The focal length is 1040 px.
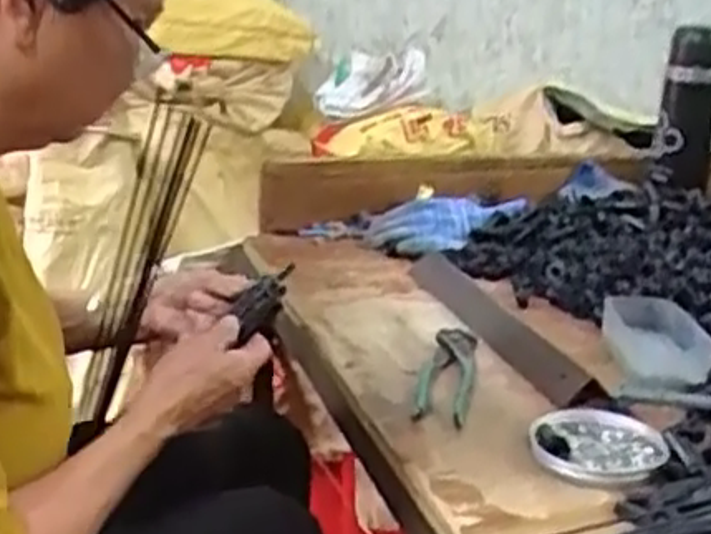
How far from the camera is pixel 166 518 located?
812 mm

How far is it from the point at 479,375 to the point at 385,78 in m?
1.57

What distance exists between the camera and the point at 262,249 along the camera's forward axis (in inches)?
45.59

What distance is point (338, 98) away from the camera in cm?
231.1

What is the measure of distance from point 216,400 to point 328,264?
1.081ft

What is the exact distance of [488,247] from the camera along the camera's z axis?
1.12 meters

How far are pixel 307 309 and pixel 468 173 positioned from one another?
1.074ft

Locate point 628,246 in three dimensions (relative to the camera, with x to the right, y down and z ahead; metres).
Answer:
(0.263, -0.020, 1.042)

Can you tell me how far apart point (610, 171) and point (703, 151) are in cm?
10.6

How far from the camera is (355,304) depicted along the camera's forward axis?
0.99 metres

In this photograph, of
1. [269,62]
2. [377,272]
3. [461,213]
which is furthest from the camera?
[269,62]

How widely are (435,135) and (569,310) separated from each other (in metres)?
1.26

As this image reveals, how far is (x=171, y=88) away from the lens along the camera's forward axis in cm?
215.6

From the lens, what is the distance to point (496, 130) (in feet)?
7.67

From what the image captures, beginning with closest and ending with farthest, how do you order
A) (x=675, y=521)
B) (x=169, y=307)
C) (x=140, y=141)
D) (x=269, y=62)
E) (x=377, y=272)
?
(x=675, y=521), (x=169, y=307), (x=377, y=272), (x=140, y=141), (x=269, y=62)

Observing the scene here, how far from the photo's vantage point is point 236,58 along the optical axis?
7.451 ft

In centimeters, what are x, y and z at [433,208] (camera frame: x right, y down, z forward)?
(8.6, -6.6, 117.8)

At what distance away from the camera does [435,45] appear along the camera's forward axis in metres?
2.70

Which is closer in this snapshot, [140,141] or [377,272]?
[377,272]

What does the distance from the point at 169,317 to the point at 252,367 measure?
144mm

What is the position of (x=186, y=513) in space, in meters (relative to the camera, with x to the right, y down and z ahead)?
(-0.132, 0.193, 0.810)

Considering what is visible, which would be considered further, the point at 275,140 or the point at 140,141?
the point at 275,140

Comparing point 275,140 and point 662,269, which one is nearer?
point 662,269
